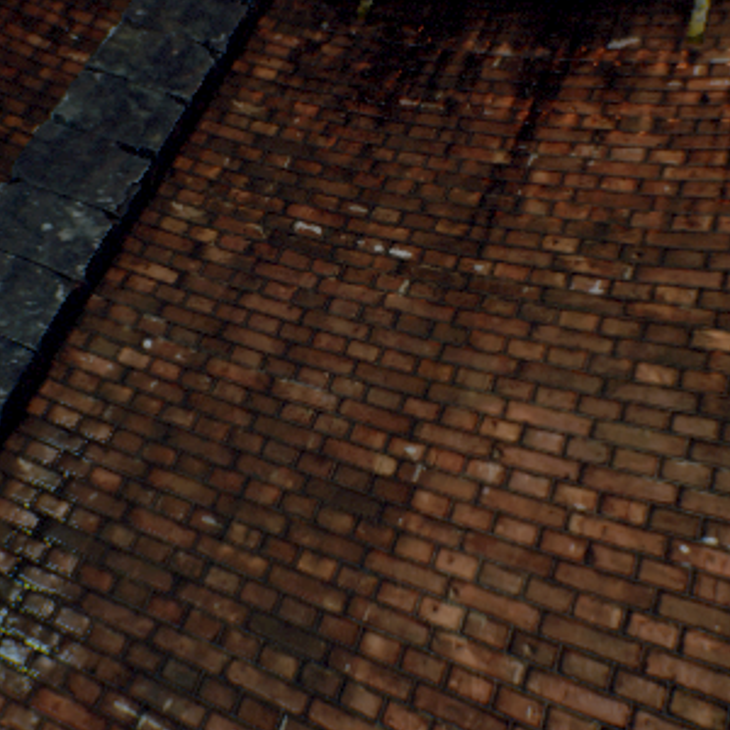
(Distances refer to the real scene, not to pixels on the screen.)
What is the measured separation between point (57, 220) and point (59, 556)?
5.23ft

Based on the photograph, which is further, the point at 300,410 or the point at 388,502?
the point at 300,410

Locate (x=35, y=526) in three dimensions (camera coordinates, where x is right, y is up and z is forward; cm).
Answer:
(-143, -68, 350)

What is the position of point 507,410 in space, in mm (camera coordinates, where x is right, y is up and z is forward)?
(582, -166, 3232)

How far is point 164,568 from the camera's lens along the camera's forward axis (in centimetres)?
334

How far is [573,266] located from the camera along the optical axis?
342 centimetres

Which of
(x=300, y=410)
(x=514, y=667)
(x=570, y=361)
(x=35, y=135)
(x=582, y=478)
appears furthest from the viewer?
(x=35, y=135)

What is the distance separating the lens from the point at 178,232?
13.1 feet

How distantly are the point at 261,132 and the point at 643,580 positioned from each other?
9.54 ft

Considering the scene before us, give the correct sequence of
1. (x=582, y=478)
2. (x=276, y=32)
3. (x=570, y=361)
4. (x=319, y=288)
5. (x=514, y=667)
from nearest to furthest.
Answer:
(x=514, y=667), (x=582, y=478), (x=570, y=361), (x=319, y=288), (x=276, y=32)

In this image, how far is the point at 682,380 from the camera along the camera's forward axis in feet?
9.89

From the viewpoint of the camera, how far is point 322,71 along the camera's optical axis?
14.2 feet

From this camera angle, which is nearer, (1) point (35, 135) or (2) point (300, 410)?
(2) point (300, 410)

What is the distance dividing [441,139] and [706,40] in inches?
55.2

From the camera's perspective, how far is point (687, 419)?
2943mm

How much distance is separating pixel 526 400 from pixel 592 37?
2.11 meters

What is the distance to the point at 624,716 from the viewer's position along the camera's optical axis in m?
2.62

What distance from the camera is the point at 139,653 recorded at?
3.23 m

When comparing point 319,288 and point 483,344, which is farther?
point 319,288

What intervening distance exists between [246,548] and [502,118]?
2.43m

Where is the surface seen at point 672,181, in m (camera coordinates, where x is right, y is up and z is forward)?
(1.39, 0.84, 3.43)

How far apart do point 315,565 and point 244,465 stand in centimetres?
54

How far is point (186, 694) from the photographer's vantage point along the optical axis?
3119mm
